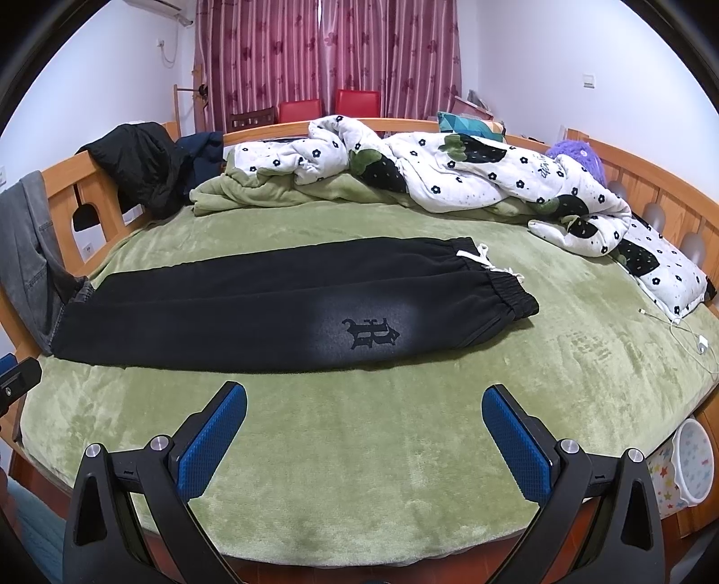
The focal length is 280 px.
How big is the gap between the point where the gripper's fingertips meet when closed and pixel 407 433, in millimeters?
182

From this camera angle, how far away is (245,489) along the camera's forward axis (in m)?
0.214

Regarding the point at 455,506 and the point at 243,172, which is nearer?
the point at 455,506

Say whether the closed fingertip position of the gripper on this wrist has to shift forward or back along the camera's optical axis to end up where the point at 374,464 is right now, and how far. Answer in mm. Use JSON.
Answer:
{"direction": "forward", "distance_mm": 117}

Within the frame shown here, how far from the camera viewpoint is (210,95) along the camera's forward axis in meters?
1.646

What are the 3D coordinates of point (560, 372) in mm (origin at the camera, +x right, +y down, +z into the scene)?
(281, 95, 316)

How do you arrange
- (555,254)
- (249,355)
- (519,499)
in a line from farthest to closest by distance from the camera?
(555,254)
(249,355)
(519,499)

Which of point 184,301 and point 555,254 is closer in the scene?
point 184,301

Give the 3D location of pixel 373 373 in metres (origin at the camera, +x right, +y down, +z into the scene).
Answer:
(0.011, 0.084, 0.337)

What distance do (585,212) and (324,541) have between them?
36.70 inches

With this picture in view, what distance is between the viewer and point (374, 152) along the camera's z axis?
0.746 metres

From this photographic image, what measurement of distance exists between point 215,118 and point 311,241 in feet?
7.535

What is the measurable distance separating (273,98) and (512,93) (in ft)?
6.363

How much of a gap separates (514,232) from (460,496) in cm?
71.8

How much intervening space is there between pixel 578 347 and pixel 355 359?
359mm

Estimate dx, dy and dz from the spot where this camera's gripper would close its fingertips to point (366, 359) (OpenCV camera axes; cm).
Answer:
(0.2, 3.0, 20.8)

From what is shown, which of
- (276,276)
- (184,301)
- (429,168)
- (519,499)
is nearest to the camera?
(519,499)

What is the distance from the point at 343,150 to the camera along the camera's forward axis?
0.756 m

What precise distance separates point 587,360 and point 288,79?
263.6cm

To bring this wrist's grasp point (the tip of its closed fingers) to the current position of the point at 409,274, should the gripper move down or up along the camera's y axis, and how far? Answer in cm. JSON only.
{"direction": "up", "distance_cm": 9.3}

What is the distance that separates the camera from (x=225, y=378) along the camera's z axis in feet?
1.058

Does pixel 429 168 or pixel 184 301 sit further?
pixel 429 168

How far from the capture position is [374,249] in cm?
55.3

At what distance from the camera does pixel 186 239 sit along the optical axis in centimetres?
68.2

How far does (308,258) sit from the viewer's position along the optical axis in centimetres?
53.9

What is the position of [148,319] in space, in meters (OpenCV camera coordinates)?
(-0.379, 0.023, 0.377)

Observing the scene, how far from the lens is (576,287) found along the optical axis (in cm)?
48.0
